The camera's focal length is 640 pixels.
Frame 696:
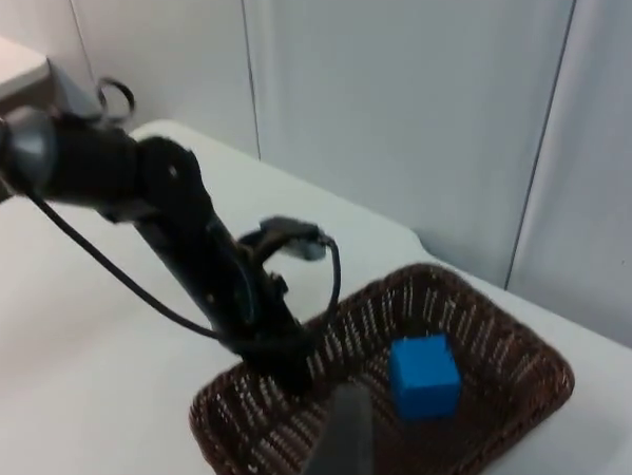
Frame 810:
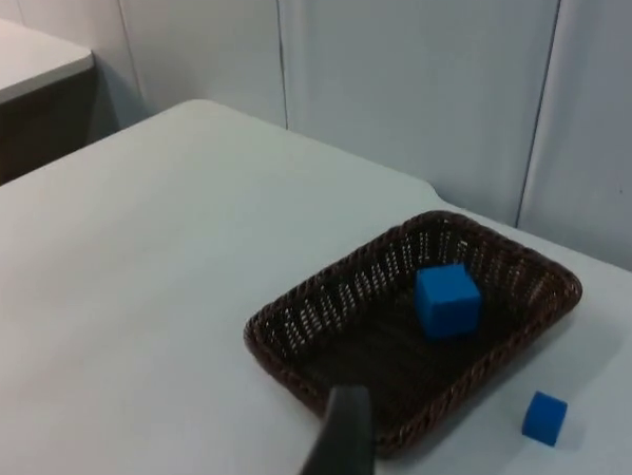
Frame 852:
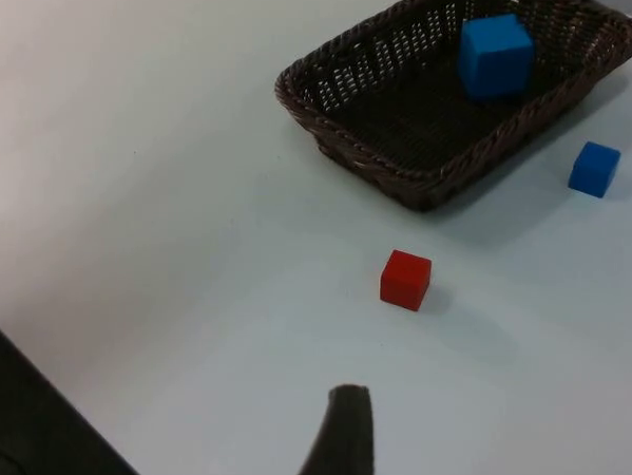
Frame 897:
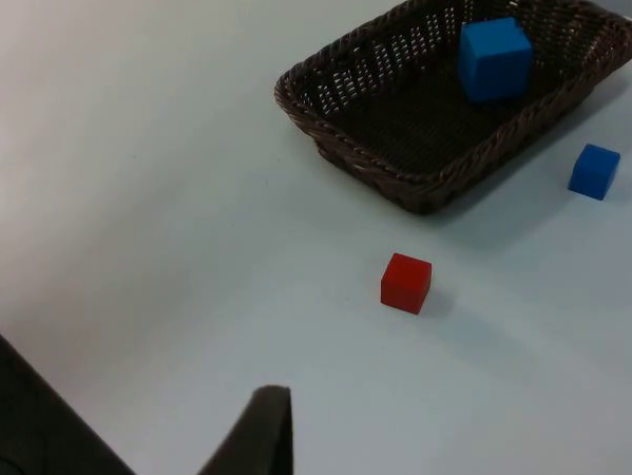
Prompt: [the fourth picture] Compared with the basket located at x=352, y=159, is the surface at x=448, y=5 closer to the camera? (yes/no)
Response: no

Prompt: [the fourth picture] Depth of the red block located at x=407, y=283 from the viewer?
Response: 453 mm

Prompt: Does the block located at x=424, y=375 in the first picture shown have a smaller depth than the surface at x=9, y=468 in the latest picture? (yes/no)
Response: no

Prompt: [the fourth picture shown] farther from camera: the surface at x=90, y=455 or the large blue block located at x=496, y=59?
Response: the large blue block located at x=496, y=59

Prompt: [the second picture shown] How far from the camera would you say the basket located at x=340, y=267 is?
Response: 644 mm

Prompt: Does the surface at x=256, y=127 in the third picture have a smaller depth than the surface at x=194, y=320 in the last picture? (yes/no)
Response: no

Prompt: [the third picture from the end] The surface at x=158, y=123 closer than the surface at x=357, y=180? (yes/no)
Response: no

